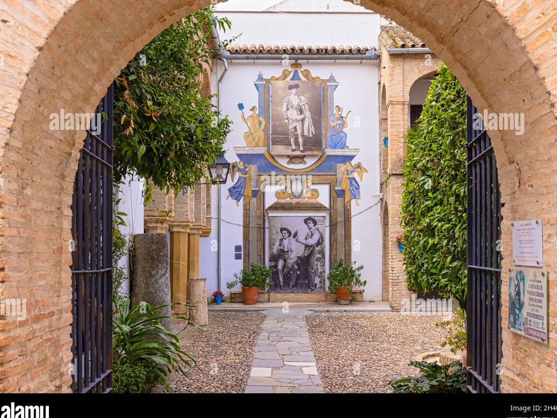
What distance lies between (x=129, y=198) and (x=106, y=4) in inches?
250

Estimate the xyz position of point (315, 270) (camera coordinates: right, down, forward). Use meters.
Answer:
(1.17, 1.93, 17.59)

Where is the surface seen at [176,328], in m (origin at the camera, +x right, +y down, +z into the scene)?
(-2.07, 2.42, 11.42)

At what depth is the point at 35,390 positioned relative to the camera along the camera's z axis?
326 centimetres

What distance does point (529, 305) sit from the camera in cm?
325

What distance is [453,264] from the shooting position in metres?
5.58

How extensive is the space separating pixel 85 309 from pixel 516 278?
9.91ft

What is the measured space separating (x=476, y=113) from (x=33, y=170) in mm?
3357

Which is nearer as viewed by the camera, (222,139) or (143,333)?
(143,333)

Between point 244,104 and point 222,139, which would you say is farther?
point 244,104

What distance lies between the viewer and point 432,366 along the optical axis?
583 cm

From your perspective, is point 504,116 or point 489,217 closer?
point 504,116

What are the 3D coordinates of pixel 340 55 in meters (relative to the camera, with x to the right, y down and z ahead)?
(1.97, -4.90, 17.95)

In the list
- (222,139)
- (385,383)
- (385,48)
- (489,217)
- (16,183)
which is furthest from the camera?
(385,48)

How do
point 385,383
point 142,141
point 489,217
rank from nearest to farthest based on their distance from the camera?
point 489,217
point 142,141
point 385,383

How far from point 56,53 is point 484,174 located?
10.3ft

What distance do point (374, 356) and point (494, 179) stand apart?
547 cm

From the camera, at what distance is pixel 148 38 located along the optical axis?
384 centimetres

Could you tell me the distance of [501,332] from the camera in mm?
3950

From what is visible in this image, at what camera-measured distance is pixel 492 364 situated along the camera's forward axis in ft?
13.5

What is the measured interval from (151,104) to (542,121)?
3775 mm

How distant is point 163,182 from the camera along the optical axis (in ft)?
21.8

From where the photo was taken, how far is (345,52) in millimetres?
17950
